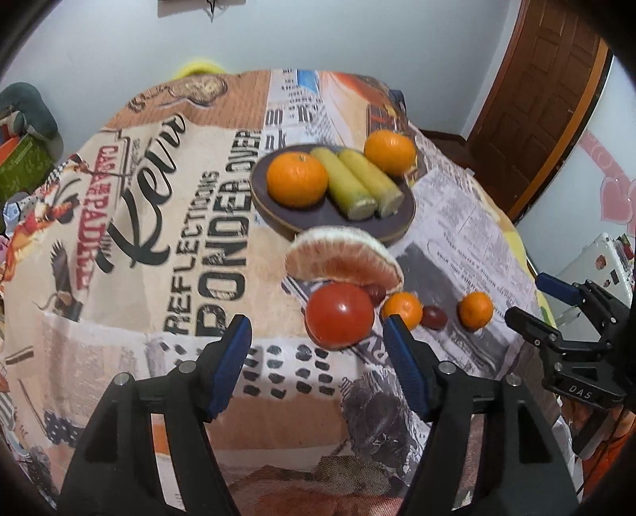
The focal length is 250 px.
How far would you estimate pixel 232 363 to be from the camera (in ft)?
0.278

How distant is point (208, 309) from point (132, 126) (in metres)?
0.374

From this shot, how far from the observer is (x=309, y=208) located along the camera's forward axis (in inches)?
9.95

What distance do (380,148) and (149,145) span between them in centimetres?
30.7

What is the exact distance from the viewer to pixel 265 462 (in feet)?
0.365

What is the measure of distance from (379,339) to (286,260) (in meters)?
0.100

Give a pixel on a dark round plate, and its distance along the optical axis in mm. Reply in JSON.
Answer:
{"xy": [318, 216], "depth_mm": 248}

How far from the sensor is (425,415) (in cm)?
6.1

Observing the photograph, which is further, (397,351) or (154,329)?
(154,329)

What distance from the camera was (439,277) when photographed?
0.236m

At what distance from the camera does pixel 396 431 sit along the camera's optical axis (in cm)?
13.6

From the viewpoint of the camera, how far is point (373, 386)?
0.517 ft

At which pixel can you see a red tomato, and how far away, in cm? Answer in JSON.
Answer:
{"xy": [340, 316], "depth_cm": 15.5}

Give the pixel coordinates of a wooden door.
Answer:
(549,99)

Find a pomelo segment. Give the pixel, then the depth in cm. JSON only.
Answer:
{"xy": [344, 260], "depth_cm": 19.5}

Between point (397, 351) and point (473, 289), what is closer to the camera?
point (397, 351)

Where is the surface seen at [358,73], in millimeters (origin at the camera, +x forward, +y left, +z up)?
(1116, -233, 1063)

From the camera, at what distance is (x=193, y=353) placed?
15.6 centimetres

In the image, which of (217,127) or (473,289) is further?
(217,127)

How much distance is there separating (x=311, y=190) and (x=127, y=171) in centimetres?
26.7

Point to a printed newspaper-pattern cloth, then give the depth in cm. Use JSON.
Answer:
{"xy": [159, 238], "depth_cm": 20.7}

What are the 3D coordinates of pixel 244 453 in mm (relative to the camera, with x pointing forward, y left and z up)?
(113, 48, -127)
